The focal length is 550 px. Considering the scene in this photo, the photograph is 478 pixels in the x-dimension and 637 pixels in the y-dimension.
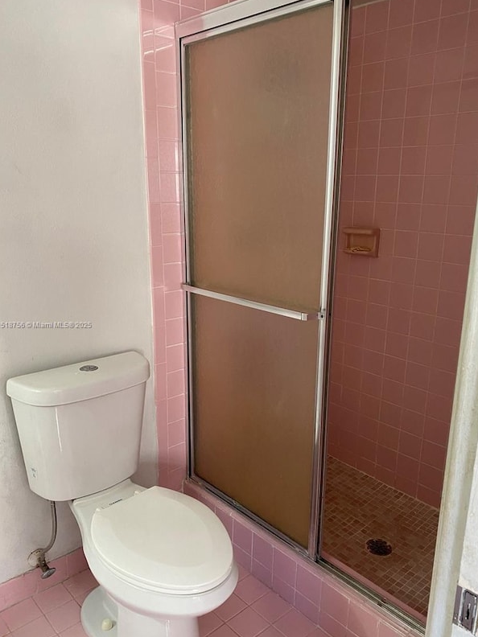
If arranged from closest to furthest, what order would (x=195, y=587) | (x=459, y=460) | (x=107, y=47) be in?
(x=459, y=460)
(x=195, y=587)
(x=107, y=47)

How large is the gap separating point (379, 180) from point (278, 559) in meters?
1.55

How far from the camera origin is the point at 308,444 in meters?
1.73

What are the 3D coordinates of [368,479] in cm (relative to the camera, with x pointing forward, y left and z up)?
(253, -61, -75)

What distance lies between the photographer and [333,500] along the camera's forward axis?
2383 mm

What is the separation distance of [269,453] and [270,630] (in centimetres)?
57

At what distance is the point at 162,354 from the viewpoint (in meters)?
2.09

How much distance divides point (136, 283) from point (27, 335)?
0.42 m

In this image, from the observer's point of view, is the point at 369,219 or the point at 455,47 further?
the point at 369,219

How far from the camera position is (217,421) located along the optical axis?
210 centimetres

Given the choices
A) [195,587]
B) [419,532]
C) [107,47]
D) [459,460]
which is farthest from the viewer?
[419,532]

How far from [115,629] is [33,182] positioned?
1420 millimetres

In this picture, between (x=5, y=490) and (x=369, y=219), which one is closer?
(x=5, y=490)

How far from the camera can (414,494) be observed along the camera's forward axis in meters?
2.38

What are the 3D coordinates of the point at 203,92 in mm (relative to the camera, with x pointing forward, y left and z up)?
(1867, 121, 769)

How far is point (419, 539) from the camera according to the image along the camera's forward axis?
2.13 metres

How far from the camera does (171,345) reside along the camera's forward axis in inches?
82.9

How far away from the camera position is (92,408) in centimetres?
171

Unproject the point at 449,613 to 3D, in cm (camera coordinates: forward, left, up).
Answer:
(69, -27, -38)

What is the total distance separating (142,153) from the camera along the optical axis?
1.89 metres

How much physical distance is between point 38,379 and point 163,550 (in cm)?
64

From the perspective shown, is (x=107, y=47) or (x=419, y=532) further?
(x=419, y=532)

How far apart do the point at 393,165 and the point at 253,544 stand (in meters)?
1.59
